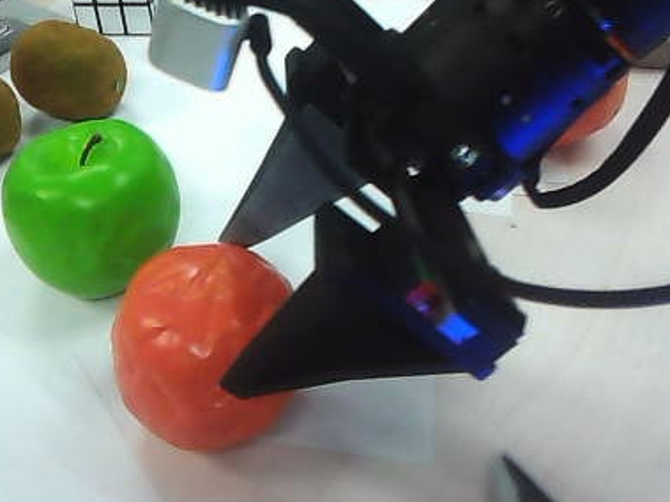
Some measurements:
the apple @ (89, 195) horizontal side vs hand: left
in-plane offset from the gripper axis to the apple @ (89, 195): left 6.3 cm / down 10.5 cm
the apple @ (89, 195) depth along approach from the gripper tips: 22.4 cm
